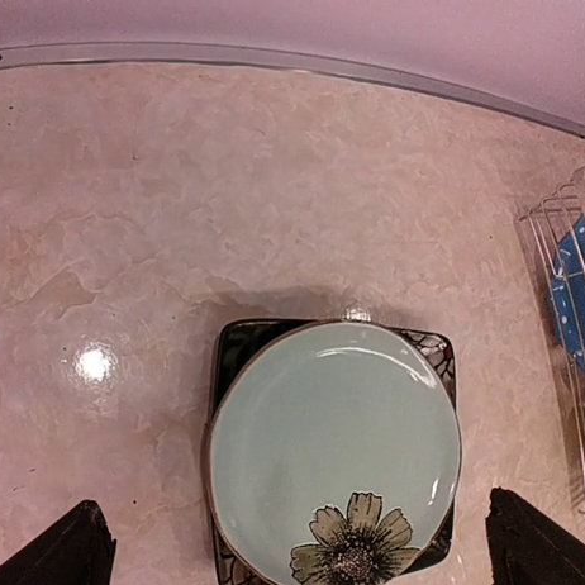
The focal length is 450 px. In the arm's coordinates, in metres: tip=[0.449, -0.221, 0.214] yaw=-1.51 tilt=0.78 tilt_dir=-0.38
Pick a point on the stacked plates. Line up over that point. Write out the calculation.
Stacked plates: pixel (334, 450)
Spot straight below the gripper: (175, 451)
Gap right in the image ≈ 0.108 m
Gap up in the image ≈ -0.003 m
Image right, in the arm's axes = (cos(yaw), sin(yaw)) = (cos(-1.51), sin(-1.51)) = (0.061, -0.998)
Image up, in the arm's axes = (-sin(yaw), cos(yaw)) = (0.998, 0.061)
Move = gap right × image right + gap up × image up = 0.108 × (0.061, -0.998) + (-0.003) × (0.998, 0.061) = (0.004, -0.108) m
Target = tip + move = (0.449, -0.221) + (0.004, -0.108) = (0.453, -0.329) m
Distance to move = √(0.004² + (-0.108)²) = 0.108 m
Lined up before the move (within 0.02 m)? 0.108 ≥ 0.02, so no
